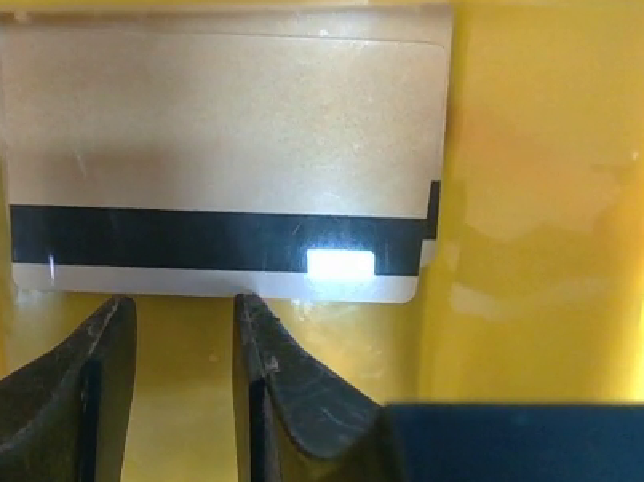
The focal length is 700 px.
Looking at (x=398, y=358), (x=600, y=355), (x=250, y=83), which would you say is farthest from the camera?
(x=398, y=358)

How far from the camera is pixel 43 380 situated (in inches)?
3.51

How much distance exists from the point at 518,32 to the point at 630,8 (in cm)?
3.2

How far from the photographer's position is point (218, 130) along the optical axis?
0.14m

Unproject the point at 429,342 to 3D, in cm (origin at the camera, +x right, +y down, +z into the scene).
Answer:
(2.3, 2.3, 16.3)

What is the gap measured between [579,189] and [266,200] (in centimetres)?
6.6

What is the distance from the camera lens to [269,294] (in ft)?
0.50

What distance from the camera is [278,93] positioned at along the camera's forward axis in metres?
0.14

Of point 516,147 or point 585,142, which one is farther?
point 516,147

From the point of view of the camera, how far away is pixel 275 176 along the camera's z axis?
142mm

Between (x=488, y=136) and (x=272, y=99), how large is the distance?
0.04 m

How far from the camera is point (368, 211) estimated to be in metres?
0.15

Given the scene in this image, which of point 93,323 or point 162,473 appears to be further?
point 162,473

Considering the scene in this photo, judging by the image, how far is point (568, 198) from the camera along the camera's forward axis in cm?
9.9

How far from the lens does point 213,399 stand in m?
0.17

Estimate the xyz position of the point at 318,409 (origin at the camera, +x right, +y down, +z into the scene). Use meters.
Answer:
(-0.001, 0.020, 0.084)

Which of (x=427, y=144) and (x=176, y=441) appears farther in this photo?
(x=176, y=441)

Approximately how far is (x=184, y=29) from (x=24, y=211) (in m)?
0.05

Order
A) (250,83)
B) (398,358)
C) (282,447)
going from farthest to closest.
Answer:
(398,358) → (250,83) → (282,447)

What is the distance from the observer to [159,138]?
136mm

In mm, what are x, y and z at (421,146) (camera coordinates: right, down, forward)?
(19, -19, 143)

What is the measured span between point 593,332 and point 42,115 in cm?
10.3

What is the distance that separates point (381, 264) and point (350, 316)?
0.059ft
